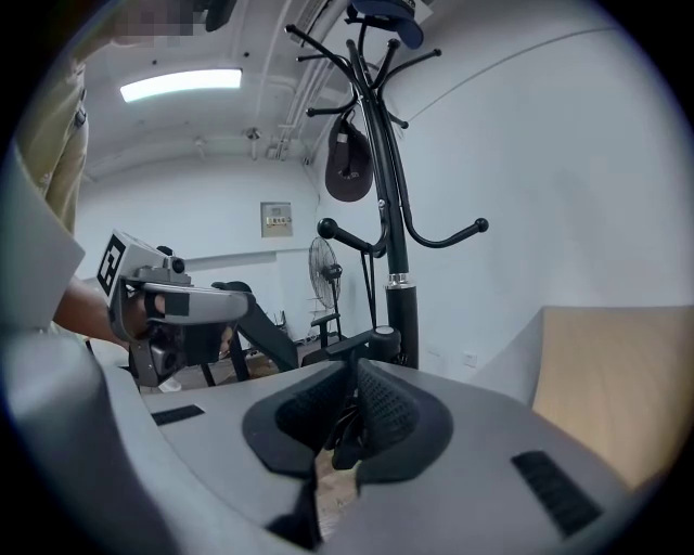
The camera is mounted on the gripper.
Query: Guess how far point [244, 152] is from the lens. Roughly is fine.
Result: 2.0 m
Query: Tell me the distance from the camera to point [374, 228]. Roughly is fine.
Result: 1.5 m
Query: Estimate the camera's range to point [421, 333]. Roughly is fine.
Result: 1.2 m
Query: What's the distance from my viewpoint to point [288, 190]? Roughly is fine.
Result: 2.5 m
Query: What distance is point [341, 322] from the camera at? Roughly is fine.
Result: 2.5 m
Query: At what distance from the camera does point [244, 211] appear? Roughly is fine.
Result: 2.1 m
Query: What's the camera's distance to point [296, 291]? Roughly is fine.
Result: 2.5 m
